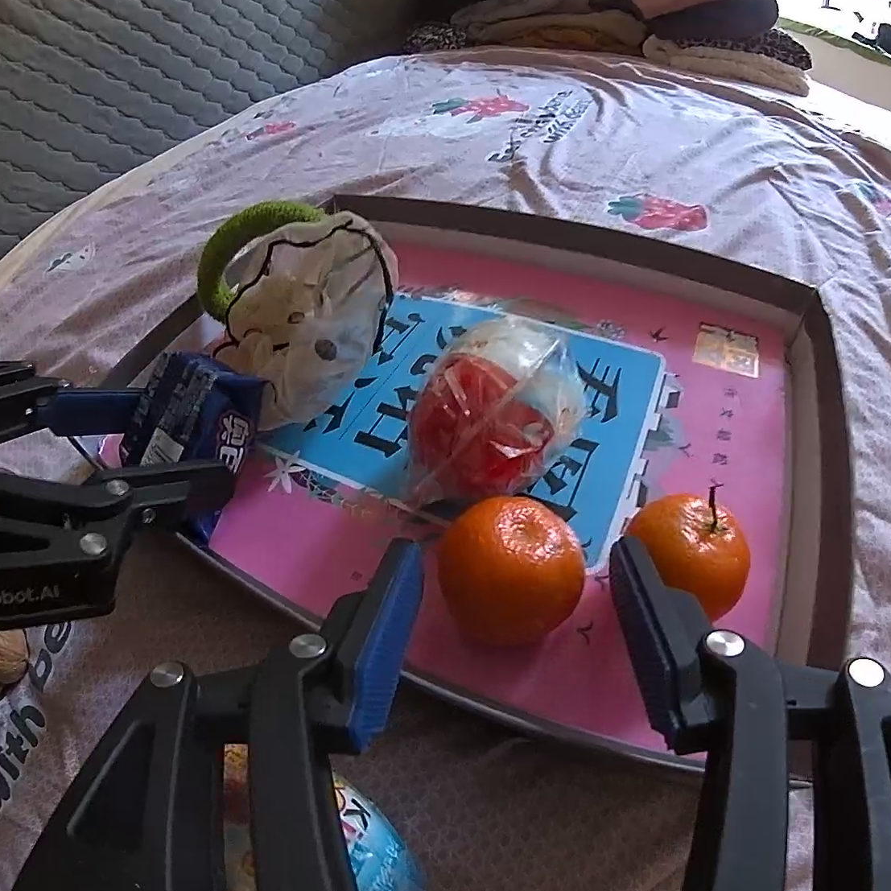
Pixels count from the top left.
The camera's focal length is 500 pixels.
Along the image's vertical axis, the orange near (509,563) is displaced from the blue snack packet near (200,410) in this direction: down.
direction to move the blue snack packet to reach the orange near (509,563), left or right: right
